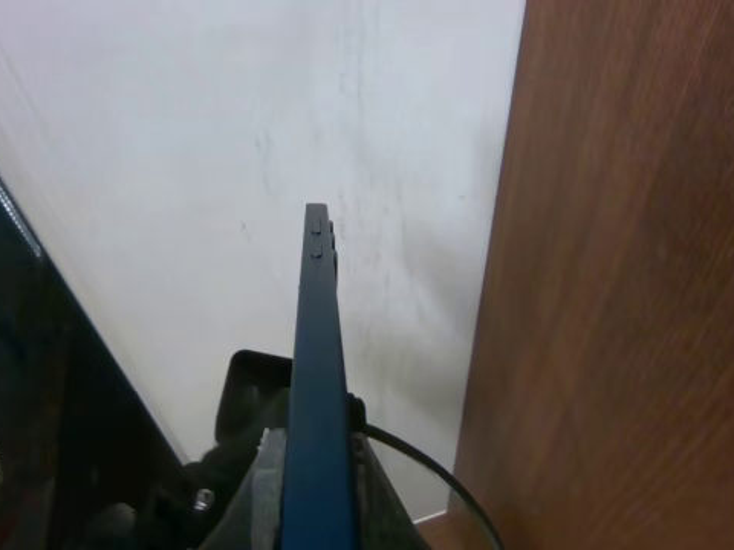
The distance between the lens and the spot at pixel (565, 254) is 39.6 cm.
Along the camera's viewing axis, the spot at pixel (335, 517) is 6.3 cm out.
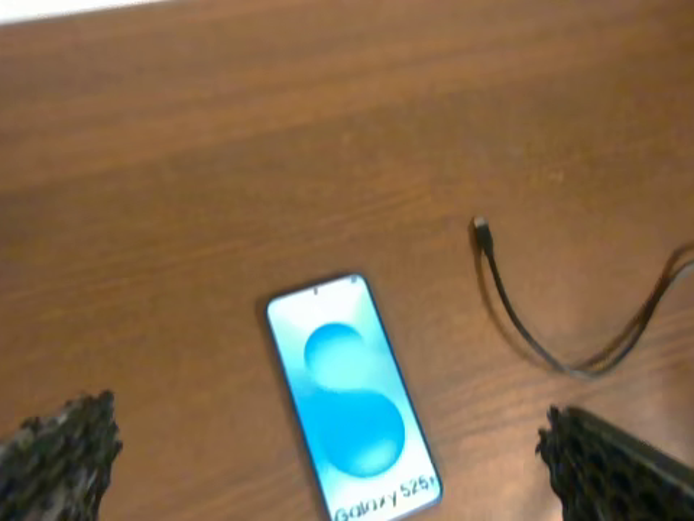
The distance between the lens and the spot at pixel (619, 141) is 42.9 cm.
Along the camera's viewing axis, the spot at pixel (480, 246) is 37.2 cm out.
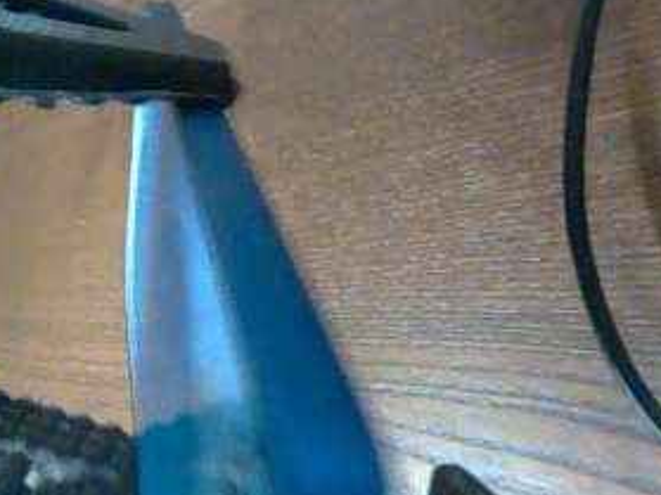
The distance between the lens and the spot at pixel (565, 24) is 19.1 cm.
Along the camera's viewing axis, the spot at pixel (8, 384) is 49.3 cm out.
